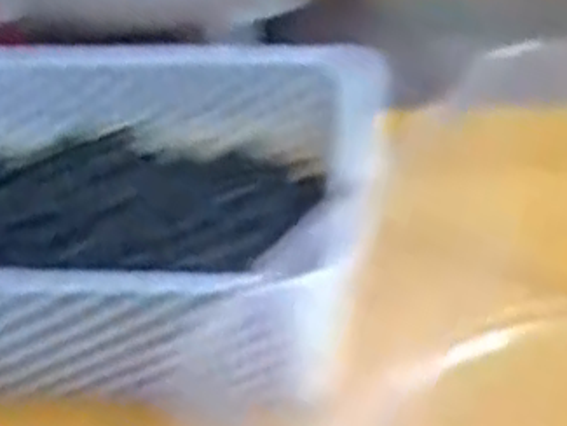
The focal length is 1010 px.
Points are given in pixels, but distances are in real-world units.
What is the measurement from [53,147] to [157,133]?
0.232 ft

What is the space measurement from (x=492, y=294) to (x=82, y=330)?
0.278m

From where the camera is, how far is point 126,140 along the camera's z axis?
687mm

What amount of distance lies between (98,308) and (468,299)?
265mm

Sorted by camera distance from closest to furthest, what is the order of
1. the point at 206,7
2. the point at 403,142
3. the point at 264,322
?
1. the point at 264,322
2. the point at 403,142
3. the point at 206,7

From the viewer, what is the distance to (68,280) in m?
0.505

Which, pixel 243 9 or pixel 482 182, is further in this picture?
pixel 243 9

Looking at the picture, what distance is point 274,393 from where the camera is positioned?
561 mm

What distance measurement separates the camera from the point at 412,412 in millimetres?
524

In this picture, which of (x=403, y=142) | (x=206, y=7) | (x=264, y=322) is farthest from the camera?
(x=206, y=7)

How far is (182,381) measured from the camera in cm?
52.4

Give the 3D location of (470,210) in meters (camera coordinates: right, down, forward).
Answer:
(0.122, -0.002, 0.656)

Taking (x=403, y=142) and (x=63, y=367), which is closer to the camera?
(x=63, y=367)

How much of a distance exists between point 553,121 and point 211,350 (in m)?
0.276

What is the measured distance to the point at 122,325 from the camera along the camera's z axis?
0.519m

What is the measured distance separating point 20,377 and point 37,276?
0.252 feet

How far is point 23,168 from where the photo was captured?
26.45 inches

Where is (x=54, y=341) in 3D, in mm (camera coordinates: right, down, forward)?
(-119, 67, 535)

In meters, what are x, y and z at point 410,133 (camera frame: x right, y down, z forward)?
(0.082, -0.051, 0.642)

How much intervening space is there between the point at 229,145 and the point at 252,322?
0.190 metres

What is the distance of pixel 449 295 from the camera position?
2.182 ft

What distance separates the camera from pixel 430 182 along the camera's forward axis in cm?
65.1

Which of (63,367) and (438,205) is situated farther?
(438,205)
